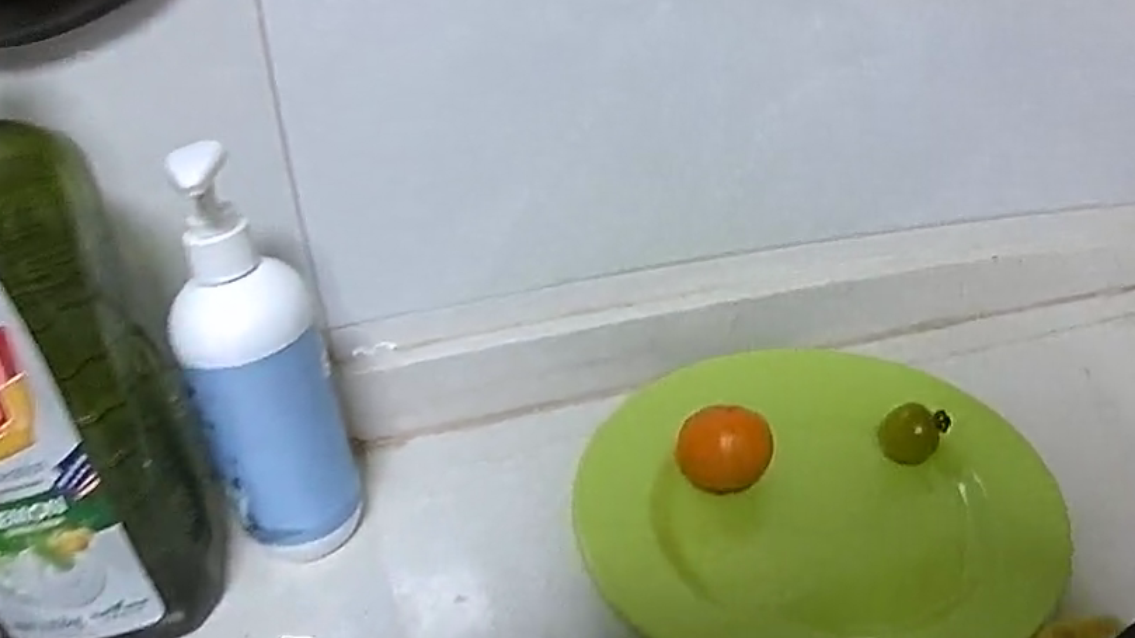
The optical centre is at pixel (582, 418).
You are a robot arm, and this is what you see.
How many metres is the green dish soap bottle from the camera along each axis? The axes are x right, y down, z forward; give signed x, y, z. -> -0.190, -0.007, 0.256
